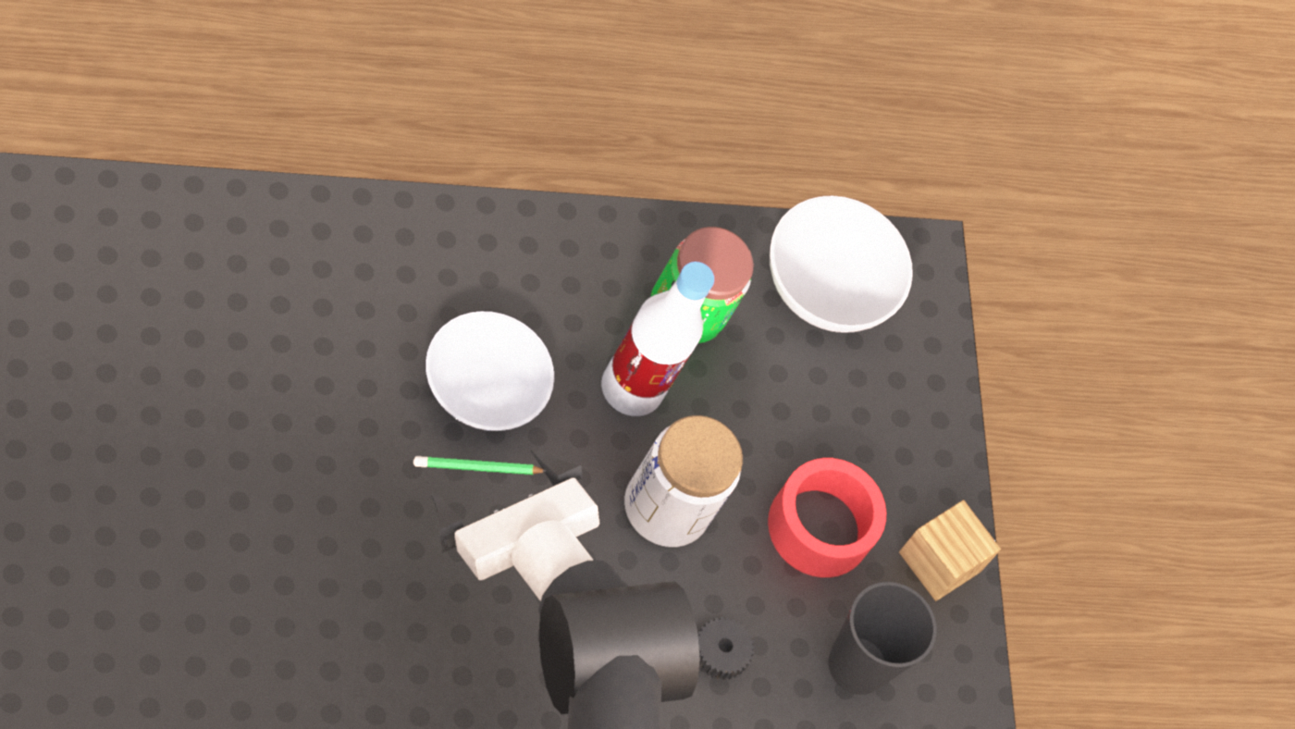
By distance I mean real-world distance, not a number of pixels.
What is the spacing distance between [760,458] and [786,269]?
0.200 meters

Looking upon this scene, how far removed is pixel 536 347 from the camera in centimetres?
332.5

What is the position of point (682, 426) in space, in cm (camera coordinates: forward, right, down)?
(321.7, 3.1, 5.5)

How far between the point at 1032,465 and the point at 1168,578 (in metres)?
0.203

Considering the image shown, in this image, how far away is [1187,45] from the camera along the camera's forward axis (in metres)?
4.492

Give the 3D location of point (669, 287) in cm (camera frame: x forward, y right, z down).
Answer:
(334.3, 2.0, -7.2)

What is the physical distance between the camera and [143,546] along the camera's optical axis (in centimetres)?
317.3

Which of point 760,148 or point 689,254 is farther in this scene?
point 760,148

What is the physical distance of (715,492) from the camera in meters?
3.200

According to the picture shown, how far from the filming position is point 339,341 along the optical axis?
10.850ft

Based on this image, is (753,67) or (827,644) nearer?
(827,644)

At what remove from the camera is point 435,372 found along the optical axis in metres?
3.298

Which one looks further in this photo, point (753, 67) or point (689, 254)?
point (753, 67)

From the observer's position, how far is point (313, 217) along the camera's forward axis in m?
3.355

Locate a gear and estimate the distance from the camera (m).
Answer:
(731, 641), 3.259 m

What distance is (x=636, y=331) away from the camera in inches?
127.68

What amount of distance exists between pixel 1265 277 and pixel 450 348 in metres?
1.412

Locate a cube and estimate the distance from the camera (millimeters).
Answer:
[949,550], 3310 millimeters

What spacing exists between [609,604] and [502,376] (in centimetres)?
42.2
